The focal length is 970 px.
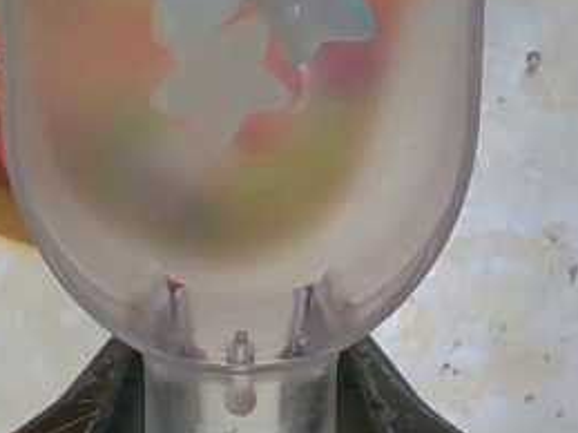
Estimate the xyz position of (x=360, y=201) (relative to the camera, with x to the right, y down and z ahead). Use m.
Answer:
(0.009, -0.002, 0.119)

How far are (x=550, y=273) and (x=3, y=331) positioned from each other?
0.143 m

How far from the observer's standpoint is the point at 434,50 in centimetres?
11.8

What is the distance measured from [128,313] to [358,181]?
0.032m

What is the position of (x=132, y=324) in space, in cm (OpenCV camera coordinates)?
(-1.9, 1.3, 11.9)

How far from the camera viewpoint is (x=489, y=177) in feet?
0.797

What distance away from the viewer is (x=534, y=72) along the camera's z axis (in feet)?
0.773

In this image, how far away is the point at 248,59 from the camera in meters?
0.114

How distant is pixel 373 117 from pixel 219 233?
0.92 inches

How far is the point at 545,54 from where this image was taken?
0.234 m

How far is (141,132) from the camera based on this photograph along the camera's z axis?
115mm

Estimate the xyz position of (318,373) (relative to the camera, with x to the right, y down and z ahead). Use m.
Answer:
(0.004, 0.020, 0.121)

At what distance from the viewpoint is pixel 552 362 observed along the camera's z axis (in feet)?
0.851

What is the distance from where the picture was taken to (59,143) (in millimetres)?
116

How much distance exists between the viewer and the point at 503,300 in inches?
9.97
